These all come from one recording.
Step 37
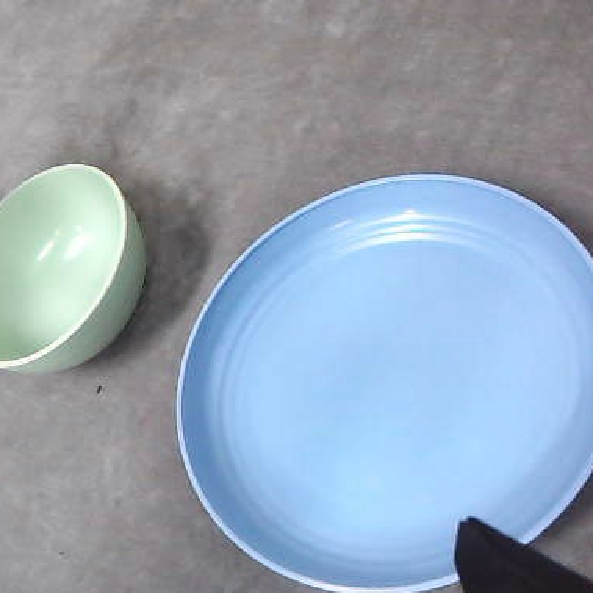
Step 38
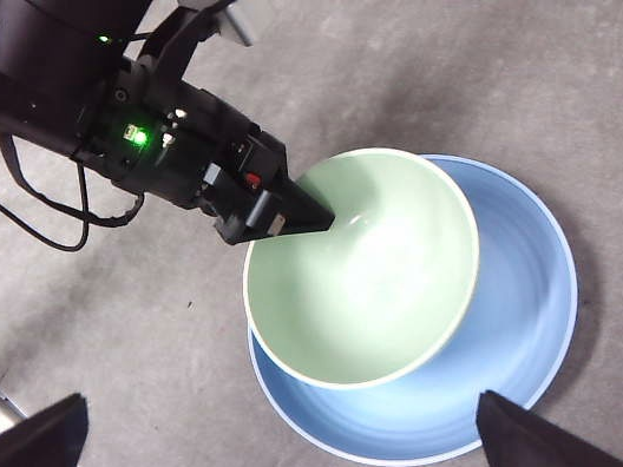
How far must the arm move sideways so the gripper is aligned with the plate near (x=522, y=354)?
0.132 meters right
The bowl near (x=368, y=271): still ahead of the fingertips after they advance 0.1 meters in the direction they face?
yes
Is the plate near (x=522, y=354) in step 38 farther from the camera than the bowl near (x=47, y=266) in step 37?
no
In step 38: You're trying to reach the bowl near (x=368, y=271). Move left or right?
right
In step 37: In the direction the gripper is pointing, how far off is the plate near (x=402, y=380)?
0.201 meters
